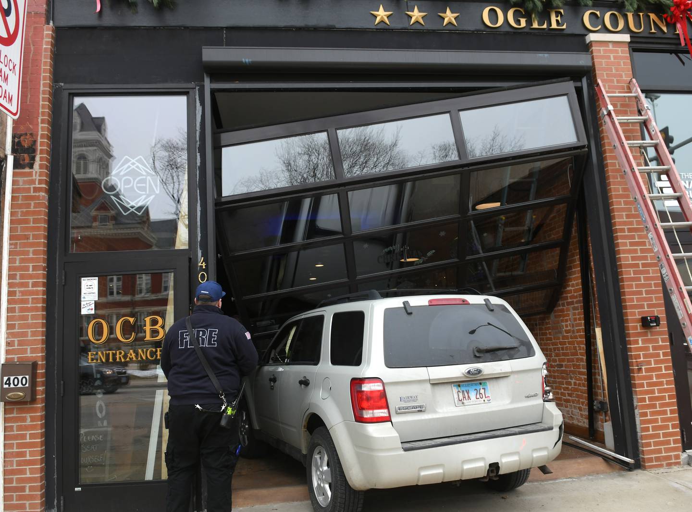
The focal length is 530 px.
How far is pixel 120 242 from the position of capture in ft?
17.9

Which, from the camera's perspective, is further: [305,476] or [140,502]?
[305,476]

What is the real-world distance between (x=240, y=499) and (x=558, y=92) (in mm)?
5800

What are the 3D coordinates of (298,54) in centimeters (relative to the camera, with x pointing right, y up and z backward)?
(-53, 226, -594)

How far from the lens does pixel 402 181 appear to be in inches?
248

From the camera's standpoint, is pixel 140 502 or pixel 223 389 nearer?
pixel 223 389

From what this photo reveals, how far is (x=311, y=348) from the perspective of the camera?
520 centimetres

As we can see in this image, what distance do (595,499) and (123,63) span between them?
6460 millimetres

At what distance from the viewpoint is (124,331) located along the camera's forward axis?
5.31 meters

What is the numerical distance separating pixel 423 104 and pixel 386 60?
676mm

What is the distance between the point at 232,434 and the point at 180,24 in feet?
14.6

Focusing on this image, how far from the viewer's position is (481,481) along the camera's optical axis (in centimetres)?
531

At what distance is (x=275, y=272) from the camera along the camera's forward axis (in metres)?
7.02

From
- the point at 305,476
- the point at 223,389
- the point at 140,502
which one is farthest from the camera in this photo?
the point at 305,476

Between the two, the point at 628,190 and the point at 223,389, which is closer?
the point at 223,389

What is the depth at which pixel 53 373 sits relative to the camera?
5172mm

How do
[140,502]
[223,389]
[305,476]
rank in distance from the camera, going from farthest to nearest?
[305,476], [140,502], [223,389]

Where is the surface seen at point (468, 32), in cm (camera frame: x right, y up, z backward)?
(148, 269, -640)

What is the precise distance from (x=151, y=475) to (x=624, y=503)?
14.5 ft

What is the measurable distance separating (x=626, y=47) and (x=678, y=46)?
80 cm

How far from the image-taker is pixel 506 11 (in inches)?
255

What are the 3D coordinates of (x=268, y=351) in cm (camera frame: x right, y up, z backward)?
(-96, -118, -655)

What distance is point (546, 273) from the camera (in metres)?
7.34
